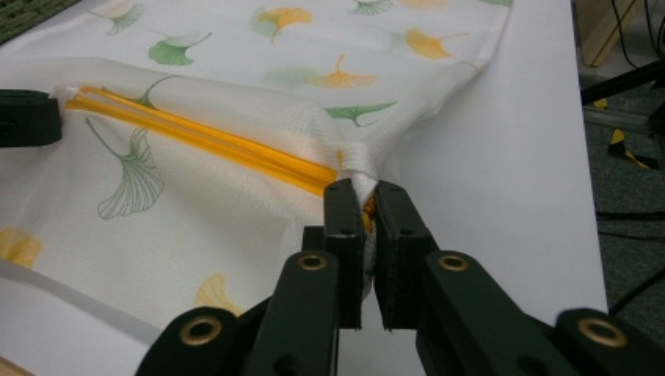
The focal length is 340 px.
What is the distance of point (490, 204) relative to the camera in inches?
7.64

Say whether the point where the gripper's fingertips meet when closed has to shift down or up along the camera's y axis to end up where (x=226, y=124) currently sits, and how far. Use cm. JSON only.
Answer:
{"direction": "up", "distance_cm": 3.5}

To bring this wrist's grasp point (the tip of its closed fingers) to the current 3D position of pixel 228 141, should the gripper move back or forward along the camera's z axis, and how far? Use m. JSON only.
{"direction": "forward", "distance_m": 0.040}

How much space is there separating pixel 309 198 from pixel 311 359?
0.08 m

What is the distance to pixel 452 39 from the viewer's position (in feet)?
0.99

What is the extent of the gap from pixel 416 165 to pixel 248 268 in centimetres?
12.0

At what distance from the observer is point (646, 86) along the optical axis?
116.3 centimetres

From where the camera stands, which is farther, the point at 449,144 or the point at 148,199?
the point at 449,144

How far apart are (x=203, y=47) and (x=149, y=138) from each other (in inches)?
7.24

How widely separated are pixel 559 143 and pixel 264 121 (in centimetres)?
19.5

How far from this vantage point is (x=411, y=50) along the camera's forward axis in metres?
0.29

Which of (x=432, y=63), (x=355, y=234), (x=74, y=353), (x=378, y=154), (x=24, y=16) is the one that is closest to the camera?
(x=355, y=234)

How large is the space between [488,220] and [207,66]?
0.825ft

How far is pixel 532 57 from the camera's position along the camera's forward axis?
283 mm

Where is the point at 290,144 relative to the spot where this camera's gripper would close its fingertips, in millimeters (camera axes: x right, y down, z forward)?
(-25, -23, 22)

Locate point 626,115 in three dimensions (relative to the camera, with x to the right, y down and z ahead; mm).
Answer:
(939, -232, 1078)

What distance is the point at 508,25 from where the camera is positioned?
31.5 cm

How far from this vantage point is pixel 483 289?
0.06 meters

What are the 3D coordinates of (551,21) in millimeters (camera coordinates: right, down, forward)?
(207, -157, 318)

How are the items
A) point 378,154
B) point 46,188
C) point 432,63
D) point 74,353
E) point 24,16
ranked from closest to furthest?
point 378,154
point 74,353
point 46,188
point 432,63
point 24,16

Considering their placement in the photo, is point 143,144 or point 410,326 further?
point 143,144

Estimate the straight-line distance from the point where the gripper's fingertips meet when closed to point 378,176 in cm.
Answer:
1.8

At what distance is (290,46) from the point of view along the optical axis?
1.009 feet

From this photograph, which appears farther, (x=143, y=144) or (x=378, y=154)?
(x=143, y=144)

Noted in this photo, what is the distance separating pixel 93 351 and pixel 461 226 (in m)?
0.19

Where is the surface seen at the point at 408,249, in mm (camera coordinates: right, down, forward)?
(17, 14, 76)

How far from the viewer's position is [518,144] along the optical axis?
22.3 cm
